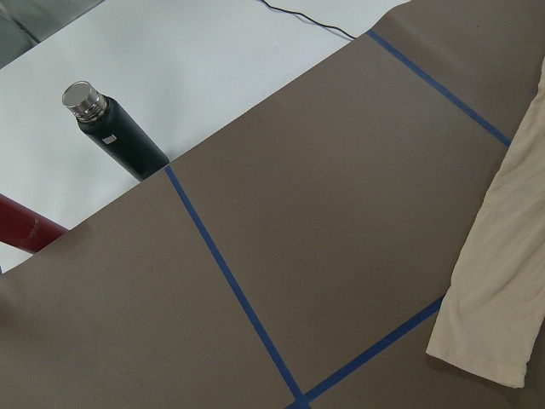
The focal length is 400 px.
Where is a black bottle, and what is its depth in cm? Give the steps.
Pixel: (103, 119)
Edges: (98, 145), (128, 115)
Apparent size = sqrt((128 - 98)^2 + (145 - 115)^2) = 42 px
Actual size ≈ 6.6 cm
Depth = focal length * actual size / apparent size = 400 * 6.6 / 42 = 62.9 cm
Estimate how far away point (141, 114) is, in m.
0.848
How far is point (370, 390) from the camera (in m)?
0.436
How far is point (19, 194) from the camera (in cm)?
83.5
